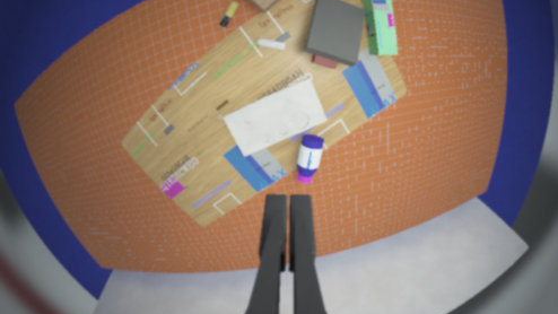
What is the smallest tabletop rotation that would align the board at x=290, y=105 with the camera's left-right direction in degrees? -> 24 deg.
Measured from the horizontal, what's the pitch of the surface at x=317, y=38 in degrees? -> 18 deg.
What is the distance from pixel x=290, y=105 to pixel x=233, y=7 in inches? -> 8.2 in.
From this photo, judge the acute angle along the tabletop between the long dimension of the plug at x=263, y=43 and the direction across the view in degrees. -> 11 deg.
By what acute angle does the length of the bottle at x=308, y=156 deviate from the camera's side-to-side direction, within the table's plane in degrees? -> 82 deg.
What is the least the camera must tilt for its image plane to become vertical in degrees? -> 64 deg.
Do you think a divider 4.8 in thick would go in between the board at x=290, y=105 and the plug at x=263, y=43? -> No.
